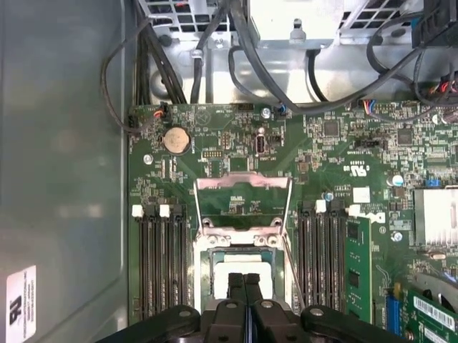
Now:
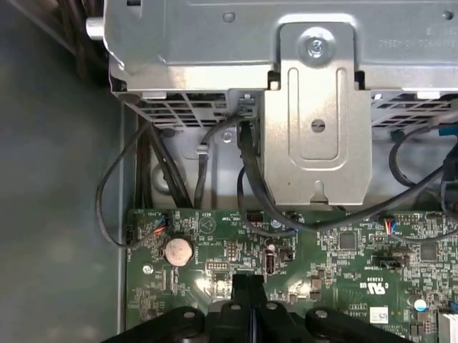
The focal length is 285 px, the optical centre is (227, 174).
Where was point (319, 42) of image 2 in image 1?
out of view
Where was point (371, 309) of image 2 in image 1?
[354, 189]
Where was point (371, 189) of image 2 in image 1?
[353, 88]
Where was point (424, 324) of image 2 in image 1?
[402, 201]
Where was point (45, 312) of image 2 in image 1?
[60, 131]
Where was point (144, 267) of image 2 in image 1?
[145, 157]
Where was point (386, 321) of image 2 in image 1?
[368, 200]
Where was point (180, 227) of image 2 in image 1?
[178, 120]
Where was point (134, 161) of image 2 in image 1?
[134, 66]
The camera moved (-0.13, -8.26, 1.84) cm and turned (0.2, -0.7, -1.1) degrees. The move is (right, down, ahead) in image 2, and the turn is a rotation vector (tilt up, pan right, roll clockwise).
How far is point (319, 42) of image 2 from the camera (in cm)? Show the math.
Same point in image 1: out of view, so can't triangulate
Depth by eye ≈ 12.9 cm
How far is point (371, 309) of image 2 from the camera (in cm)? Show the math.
Same point in image 1: (354, 189)
Lens distortion: small
Without the rotation = (354, 189) rotated by (-0.2, 0.7, 1.1) degrees = (358, 193)
Shift in y = 193 - 309 = -116 px
Pixels from centre = 193 - 174 = 19 px
Depth = (focal length * move down - pixels from centre * move ahead) / shift = (285 * (-8.26) - 19 * 1.84) / (-116) = (-2354.1 - 34.96) / (-116) = -2389.06 / (-116) = 20.6 cm
